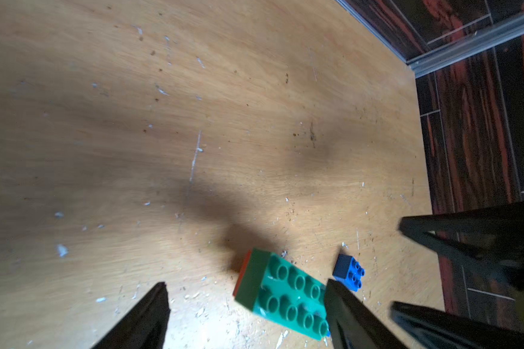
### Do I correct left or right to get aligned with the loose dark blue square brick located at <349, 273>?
right

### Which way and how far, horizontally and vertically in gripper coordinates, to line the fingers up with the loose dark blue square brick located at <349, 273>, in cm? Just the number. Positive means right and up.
[14.0, -14.0]

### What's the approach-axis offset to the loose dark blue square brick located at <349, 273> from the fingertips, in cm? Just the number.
12.1

